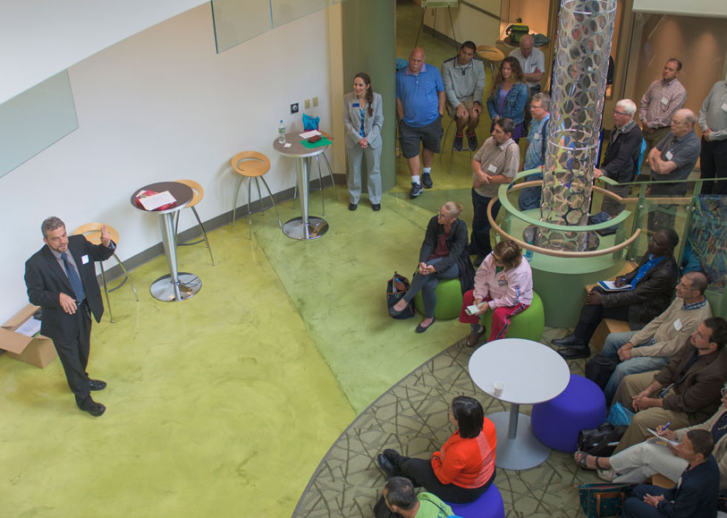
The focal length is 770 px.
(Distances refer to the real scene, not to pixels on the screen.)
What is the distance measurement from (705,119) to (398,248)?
3822mm

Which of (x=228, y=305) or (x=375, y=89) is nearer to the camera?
(x=228, y=305)

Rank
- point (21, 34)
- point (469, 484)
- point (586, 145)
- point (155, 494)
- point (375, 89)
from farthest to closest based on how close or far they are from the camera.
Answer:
point (375, 89), point (586, 145), point (155, 494), point (469, 484), point (21, 34)

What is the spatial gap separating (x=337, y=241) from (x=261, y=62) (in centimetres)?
220

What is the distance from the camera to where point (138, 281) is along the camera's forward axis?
831cm

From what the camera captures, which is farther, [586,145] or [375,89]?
[375,89]

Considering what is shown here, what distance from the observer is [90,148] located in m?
7.59

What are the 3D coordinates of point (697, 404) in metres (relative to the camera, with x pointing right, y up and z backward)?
(2.27, -0.99, -5.08)

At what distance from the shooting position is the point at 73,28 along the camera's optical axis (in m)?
3.86

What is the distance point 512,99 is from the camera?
9533 mm

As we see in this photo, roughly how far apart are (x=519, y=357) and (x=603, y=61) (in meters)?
2.73

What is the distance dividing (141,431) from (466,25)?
11.4 m

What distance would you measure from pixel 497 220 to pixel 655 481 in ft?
11.6

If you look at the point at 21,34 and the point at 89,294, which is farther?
the point at 89,294

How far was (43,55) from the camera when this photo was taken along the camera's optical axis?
3748 millimetres

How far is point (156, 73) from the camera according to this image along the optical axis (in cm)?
800

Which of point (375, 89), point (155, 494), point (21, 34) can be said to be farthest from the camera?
point (375, 89)

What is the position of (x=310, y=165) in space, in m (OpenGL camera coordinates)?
(-0.67, 1.21, -10.18)

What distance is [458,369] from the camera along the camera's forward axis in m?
6.89

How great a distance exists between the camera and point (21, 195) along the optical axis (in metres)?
7.07

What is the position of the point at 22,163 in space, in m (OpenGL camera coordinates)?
(-2.86, 0.80, -6.81)

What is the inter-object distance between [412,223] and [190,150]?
8.80ft

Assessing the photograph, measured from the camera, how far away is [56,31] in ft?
12.4
